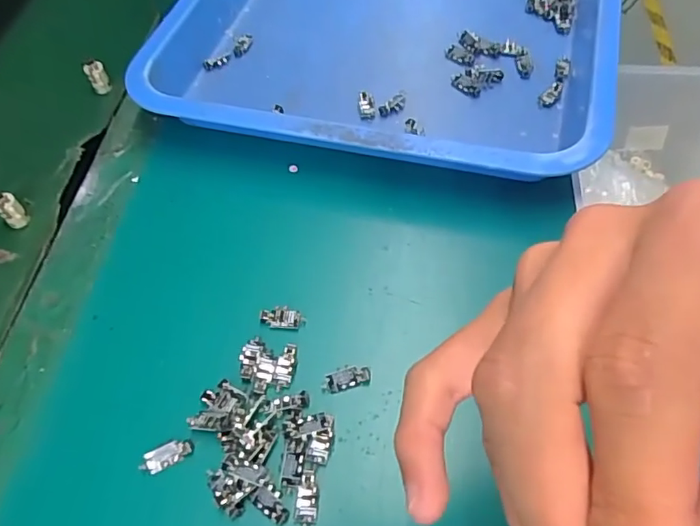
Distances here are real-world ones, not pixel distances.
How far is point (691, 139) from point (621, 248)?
109.2 cm

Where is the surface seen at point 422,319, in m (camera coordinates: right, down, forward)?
(0.043, 0.034, 0.321)

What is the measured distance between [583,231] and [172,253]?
0.289 m

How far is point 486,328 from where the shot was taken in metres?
0.159

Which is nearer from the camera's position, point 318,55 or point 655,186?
point 318,55

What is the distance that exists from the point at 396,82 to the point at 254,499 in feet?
1.017

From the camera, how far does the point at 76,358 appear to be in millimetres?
324

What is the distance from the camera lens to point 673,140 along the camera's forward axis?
1021 millimetres

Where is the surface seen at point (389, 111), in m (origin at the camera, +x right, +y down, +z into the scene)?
(0.030, -0.113, 0.409)

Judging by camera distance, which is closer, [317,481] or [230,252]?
[317,481]

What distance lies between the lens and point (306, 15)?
1.584 feet

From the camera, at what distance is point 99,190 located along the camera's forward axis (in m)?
0.398

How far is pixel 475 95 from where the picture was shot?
412 mm

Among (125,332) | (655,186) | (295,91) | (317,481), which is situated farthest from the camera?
(655,186)

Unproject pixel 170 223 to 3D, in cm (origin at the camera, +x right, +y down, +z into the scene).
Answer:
(-12.1, -2.7, 37.2)

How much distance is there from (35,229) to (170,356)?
15.3 centimetres

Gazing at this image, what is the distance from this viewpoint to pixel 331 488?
0.270m

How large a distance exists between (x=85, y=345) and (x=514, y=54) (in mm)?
375

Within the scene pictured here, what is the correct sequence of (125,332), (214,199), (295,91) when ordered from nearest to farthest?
(125,332)
(214,199)
(295,91)

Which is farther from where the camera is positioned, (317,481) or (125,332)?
(125,332)

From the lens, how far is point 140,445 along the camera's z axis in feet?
0.949

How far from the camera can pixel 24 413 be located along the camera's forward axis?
309 mm

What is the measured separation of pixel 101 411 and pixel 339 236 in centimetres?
17.4
